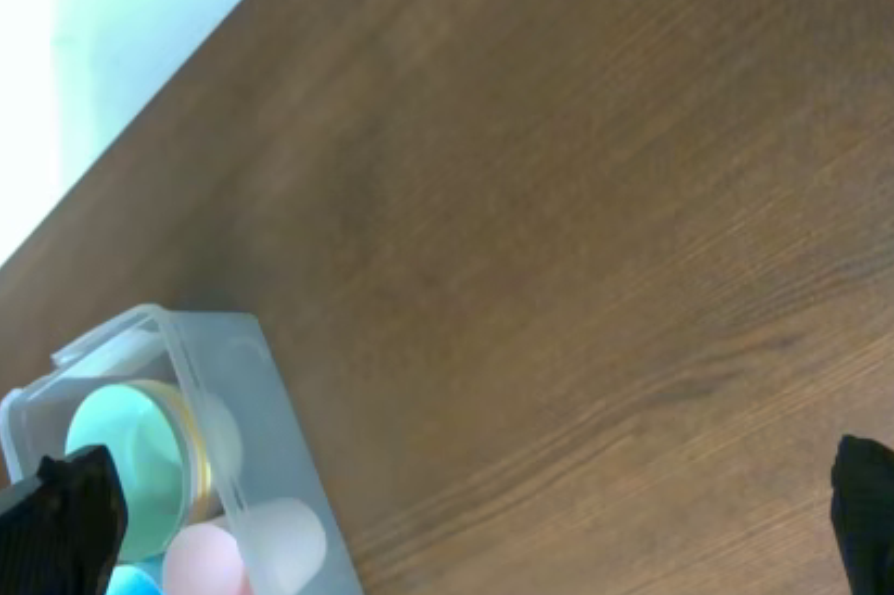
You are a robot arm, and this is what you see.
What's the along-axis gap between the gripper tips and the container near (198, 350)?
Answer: 30.4 centimetres from the fingertips.
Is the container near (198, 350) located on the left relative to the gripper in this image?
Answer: yes
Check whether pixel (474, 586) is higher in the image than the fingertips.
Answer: No.
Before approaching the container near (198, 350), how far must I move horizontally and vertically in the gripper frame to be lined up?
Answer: Shift 17.0 centimetres left and 18.9 centimetres down.
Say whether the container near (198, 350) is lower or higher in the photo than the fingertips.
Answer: In the photo, the container near (198, 350) appears higher than the fingertips.
